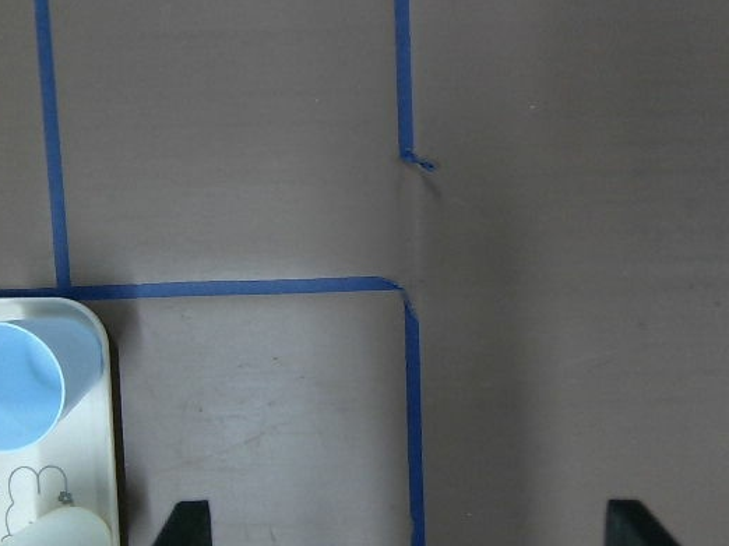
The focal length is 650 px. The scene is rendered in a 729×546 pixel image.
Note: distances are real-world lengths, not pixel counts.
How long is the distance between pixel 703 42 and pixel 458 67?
0.165m

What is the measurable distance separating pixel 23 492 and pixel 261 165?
0.955 feet

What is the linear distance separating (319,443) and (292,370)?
0.056 meters

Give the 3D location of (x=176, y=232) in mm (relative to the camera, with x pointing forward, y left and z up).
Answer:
(446, 129, 28)

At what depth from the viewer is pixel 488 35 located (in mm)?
435

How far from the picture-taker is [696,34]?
0.435m

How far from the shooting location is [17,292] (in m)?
0.451

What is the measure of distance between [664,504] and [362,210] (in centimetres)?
30.2

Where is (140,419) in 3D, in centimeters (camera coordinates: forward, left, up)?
(45.8, 15.9, -10.4)

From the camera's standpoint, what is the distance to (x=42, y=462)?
18.15 inches

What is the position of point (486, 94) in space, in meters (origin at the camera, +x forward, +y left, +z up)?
(0.438, -0.082, 0.121)

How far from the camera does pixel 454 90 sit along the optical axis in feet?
1.437

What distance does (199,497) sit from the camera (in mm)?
463

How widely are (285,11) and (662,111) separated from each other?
0.262 meters

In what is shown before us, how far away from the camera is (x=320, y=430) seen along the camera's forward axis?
45.8cm

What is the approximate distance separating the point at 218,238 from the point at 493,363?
210mm

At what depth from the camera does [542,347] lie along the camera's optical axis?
1.485ft

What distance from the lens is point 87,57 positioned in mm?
436
